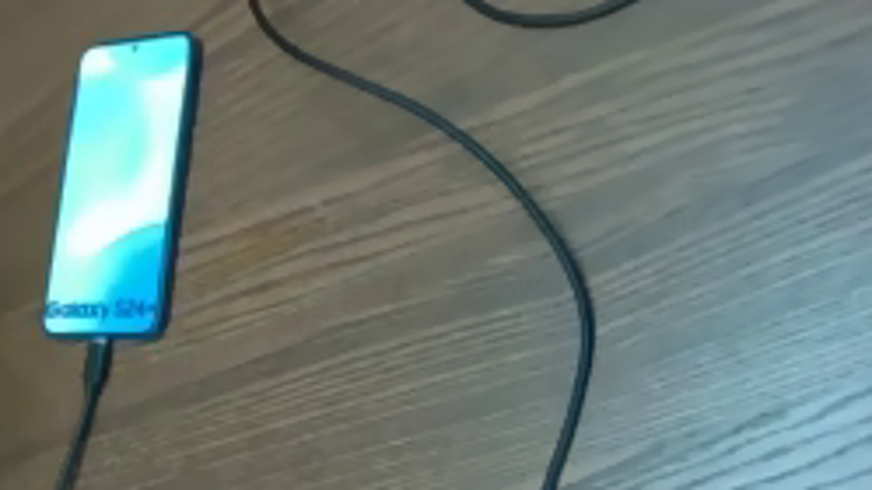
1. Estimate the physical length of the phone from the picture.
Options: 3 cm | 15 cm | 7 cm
15 cm
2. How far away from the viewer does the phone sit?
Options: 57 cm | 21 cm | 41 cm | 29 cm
57 cm
